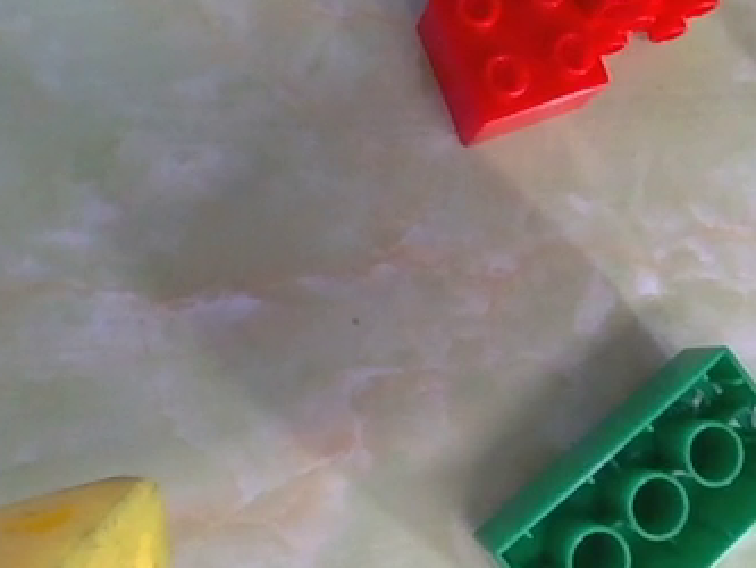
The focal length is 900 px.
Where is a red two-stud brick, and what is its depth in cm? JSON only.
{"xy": [514, 53], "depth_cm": 19.0}
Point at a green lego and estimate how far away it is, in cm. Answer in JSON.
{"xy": [614, 532], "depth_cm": 17.6}
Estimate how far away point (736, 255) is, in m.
0.21
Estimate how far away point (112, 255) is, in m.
0.19
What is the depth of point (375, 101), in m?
0.20
